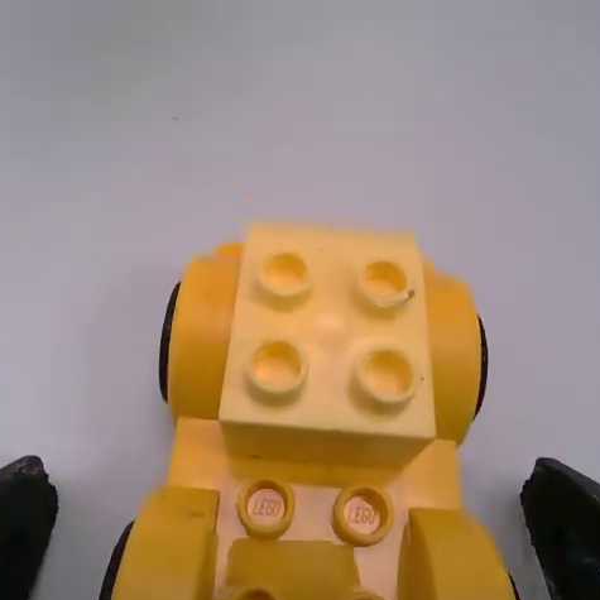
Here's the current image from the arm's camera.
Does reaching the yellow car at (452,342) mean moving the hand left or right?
Right.
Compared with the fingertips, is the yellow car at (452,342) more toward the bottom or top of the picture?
Top.
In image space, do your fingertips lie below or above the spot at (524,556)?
Above.
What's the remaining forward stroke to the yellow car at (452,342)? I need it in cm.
0.6 centimeters.
